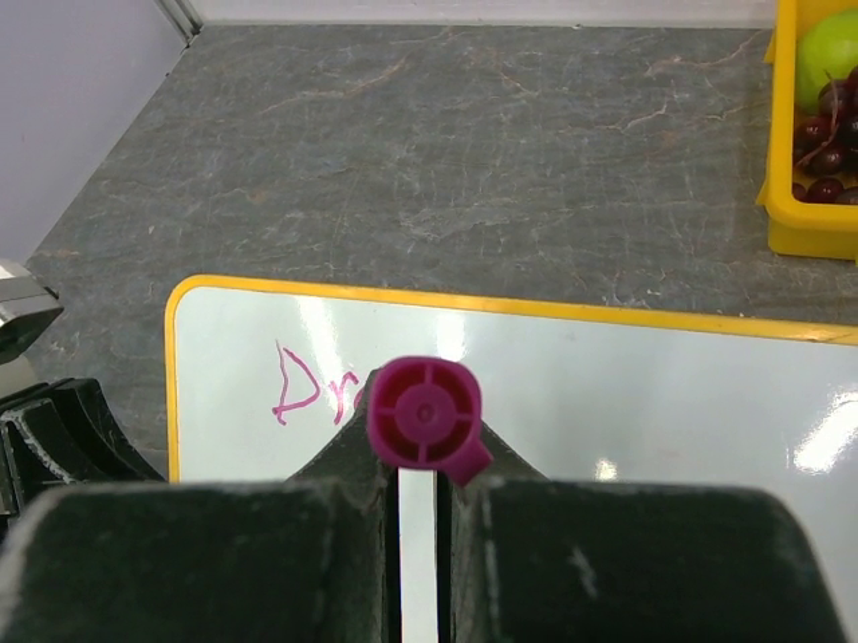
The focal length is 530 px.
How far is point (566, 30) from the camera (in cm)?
52.5
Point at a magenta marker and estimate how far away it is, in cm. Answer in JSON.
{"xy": [424, 425], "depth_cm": 6.6}
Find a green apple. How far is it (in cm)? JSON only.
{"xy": [826, 52], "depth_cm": 35.9}
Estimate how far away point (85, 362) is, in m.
0.493
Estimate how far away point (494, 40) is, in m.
0.546
